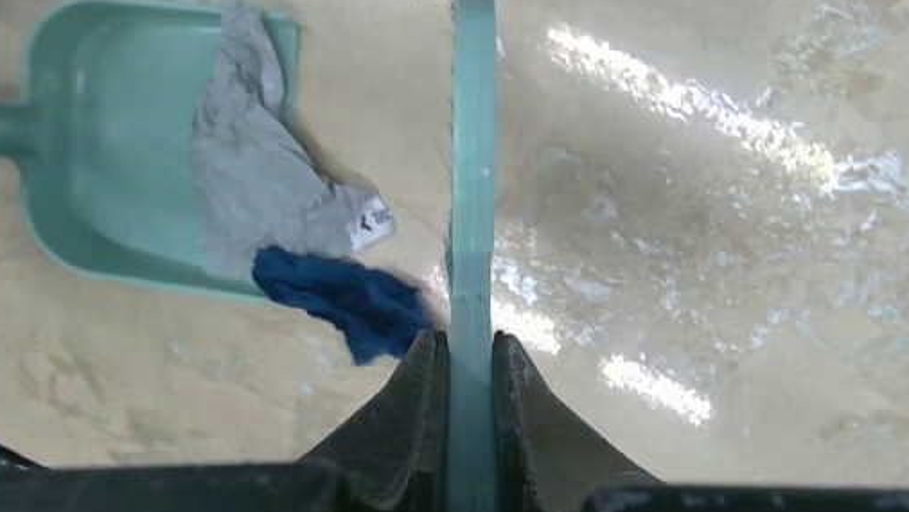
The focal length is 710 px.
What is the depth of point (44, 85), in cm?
35.1
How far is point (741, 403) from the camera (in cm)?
33.8
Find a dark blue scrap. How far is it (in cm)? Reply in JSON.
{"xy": [376, 309], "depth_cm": 35.6}
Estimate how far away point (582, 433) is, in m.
0.09
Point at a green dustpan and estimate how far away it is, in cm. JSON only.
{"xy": [96, 130], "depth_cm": 36.9}
